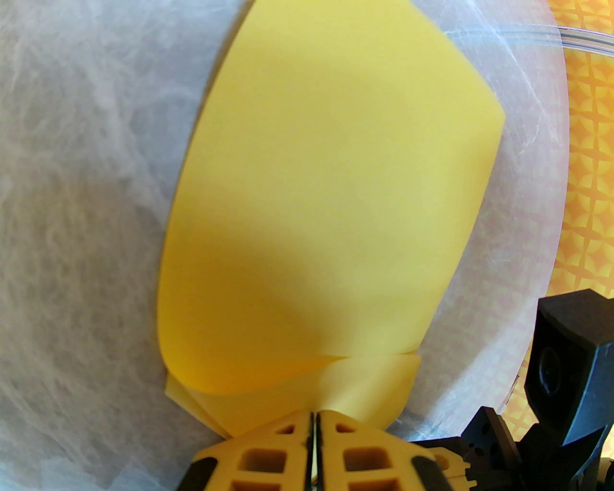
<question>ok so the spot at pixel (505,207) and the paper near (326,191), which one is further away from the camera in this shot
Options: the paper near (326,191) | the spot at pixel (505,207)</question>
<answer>the spot at pixel (505,207)</answer>
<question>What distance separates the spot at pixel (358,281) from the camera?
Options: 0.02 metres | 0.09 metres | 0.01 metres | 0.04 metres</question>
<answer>0.09 metres</answer>
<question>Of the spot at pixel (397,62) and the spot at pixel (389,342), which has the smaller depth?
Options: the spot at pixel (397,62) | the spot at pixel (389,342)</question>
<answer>the spot at pixel (397,62)</answer>
